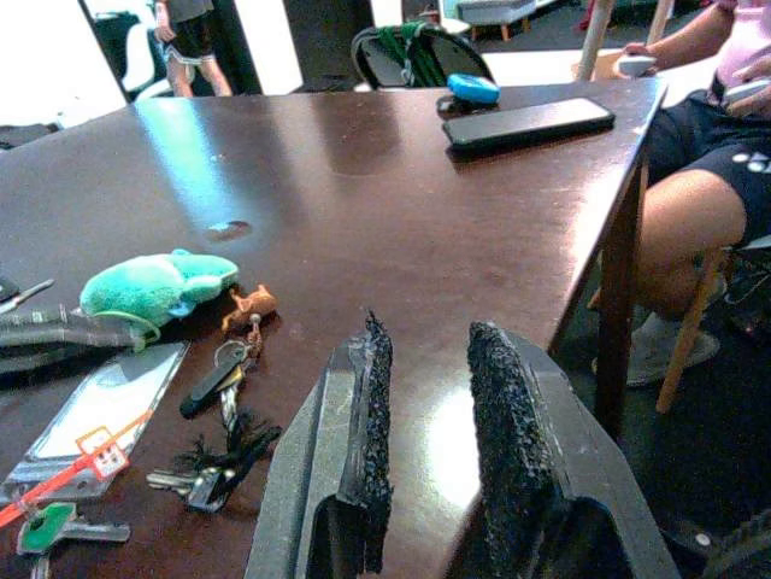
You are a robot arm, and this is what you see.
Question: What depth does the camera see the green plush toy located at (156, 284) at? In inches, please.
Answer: 12.0in

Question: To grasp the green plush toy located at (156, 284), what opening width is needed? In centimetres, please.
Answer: 4.7cm

